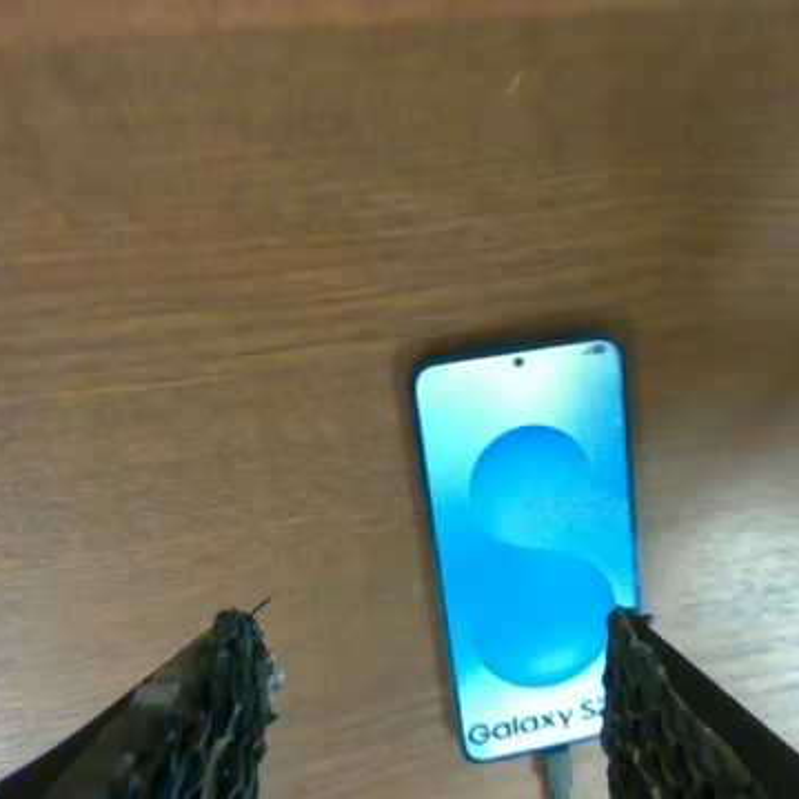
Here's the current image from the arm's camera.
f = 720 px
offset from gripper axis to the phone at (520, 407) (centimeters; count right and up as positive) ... (+2.5, -3.9)
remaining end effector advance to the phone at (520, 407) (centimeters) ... 15.1
